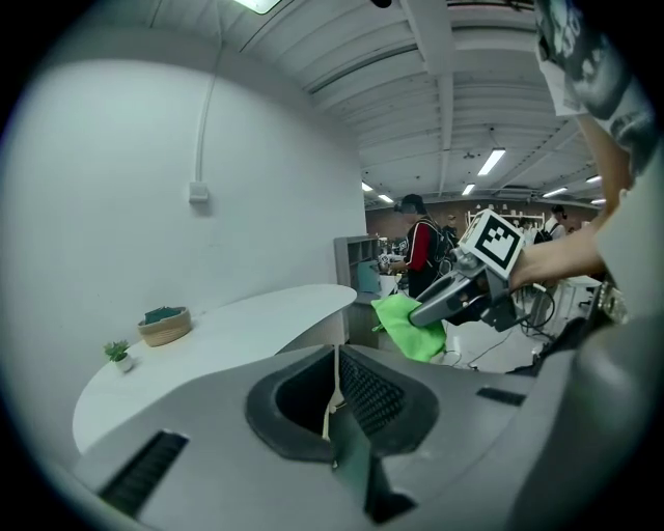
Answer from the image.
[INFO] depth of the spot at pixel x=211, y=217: 0.653 meters.
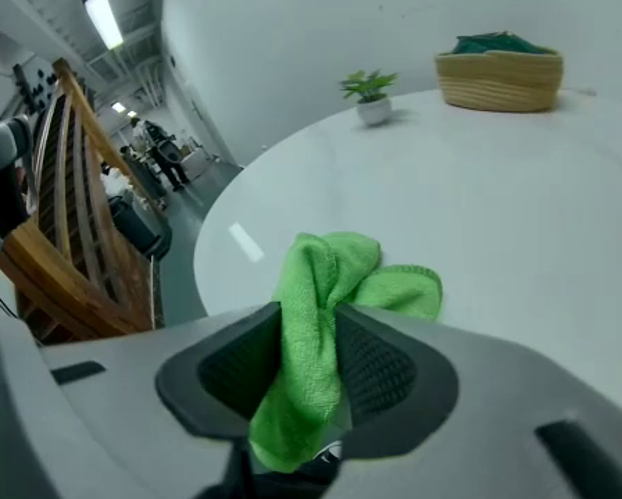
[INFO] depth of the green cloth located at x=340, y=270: 0.126 meters.
